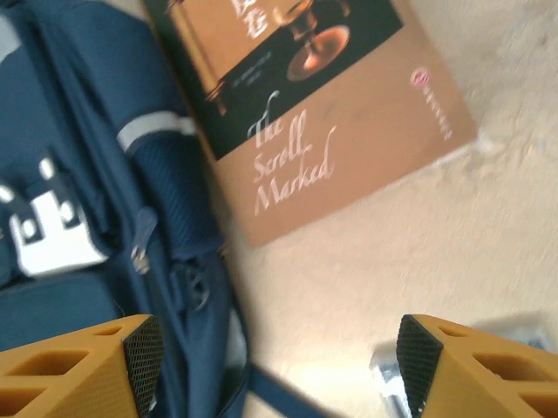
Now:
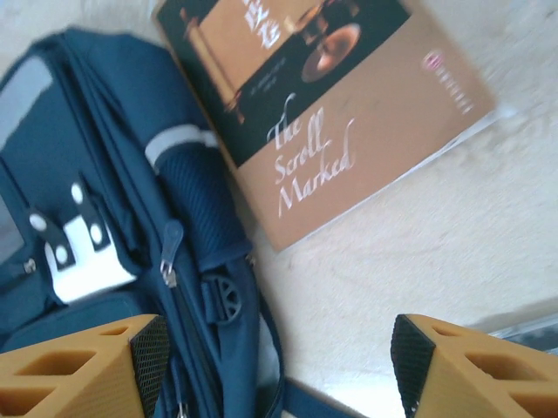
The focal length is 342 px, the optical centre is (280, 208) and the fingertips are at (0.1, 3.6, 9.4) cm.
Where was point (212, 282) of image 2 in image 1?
[183, 272]
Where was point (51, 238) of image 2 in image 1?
[18, 210]
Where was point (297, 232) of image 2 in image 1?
[273, 232]
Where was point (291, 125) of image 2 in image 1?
[273, 124]
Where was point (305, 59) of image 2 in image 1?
[292, 56]
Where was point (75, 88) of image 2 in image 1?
[44, 54]
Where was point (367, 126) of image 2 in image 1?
[349, 136]
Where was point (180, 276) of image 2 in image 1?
[152, 262]
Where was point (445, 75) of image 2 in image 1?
[431, 94]
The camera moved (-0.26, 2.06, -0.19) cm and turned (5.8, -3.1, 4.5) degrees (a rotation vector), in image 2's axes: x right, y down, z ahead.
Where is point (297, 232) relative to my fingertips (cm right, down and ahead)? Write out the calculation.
Match in image 1: (273, 232)
Lens distortion: small
Corrected for the turn = (273, 232) rotated by (-5.8, 3.1, -4.5) degrees = (295, 267)
Disparity in y = 267 - 232 = 35 px
Pixels from centre = 267 - 208 = 59 px
Depth = (focal length × move down - pixels from centre × move ahead) / disparity = (342 × 2.06 - 59 × (-0.19)) / 35 = (704.52 - (-11.21)) / 35 = 715.73 / 35 = 20.4 cm
Right of the camera = (x - centre x) × depth / focal length = (297 - 280) × 20.4 / 342 = 1.0 cm
Down from the camera = (y - centre y) × depth / focal length = (232 - 208) × 20.4 / 342 = 1.4 cm
Offset = (right, down, depth) - fingertips = (1.0, 1.4, 20.4) - (0.1, 3.6, 9.4) = (0.9, -2.2, 11.0) cm
Between the fingers? no
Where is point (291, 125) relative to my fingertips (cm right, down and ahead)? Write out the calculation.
Match in image 1: (273, 124)
Lens distortion: small
Corrected for the turn = (273, 124) rotated by (-5.8, 3.1, -4.5) degrees = (286, 160)
Disparity in y = 160 - 125 = 35 px
Pixels from centre = 160 - 208 = -48 px
Depth = (focal length × move down - pixels from centre × move ahead) / disparity = (342 × 2.06 - (-48) × (-0.19)) / 35 = (704.52 - 9.12) / 35 = 695.4 / 35 = 19.9 cm
Right of the camera = (x - centre x) × depth / focal length = (291 - 280) × 19.9 / 342 = 0.6 cm
Down from the camera = (y - centre y) × depth / focal length = (125 - 208) × 19.9 / 342 = -4.8 cm
Offset = (right, down, depth) - fingertips = (0.6, -4.8, 19.9) - (0.1, 3.6, 9.4) = (0.5, -8.4, 10.5) cm
Between the fingers? no
